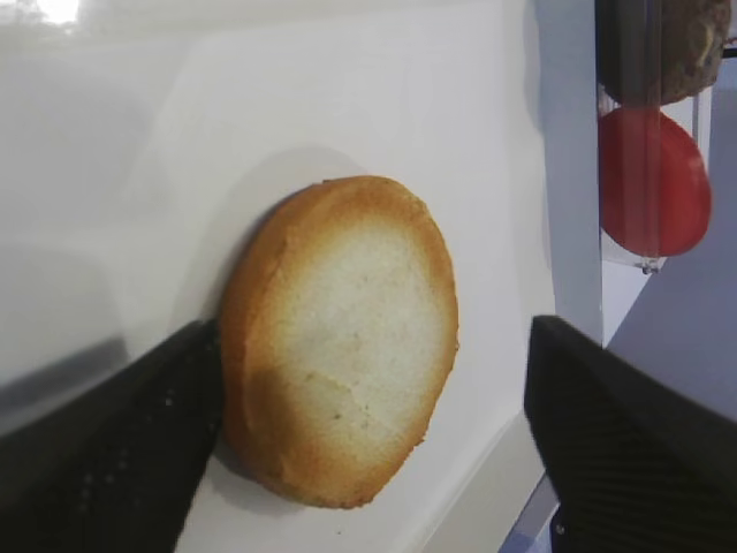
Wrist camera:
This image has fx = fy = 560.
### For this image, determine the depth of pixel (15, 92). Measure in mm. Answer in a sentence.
Looking through the camera, pixel (15, 92) is about 101 millimetres away.

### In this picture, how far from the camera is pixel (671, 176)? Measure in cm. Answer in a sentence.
In camera coordinates, pixel (671, 176) has a depth of 28.2 centimetres.

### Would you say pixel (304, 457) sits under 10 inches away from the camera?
Yes

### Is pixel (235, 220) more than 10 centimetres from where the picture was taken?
Yes

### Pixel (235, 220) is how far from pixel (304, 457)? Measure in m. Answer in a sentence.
The straight-line distance between pixel (304, 457) and pixel (235, 220) is 0.063 metres.

